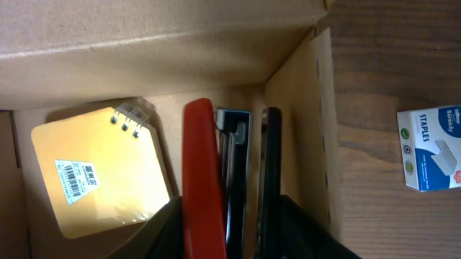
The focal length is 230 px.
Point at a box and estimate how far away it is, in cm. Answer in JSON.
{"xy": [429, 126], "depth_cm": 14.5}
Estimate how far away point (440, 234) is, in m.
0.163
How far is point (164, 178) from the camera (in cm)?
15.4
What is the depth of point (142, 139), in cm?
15.0
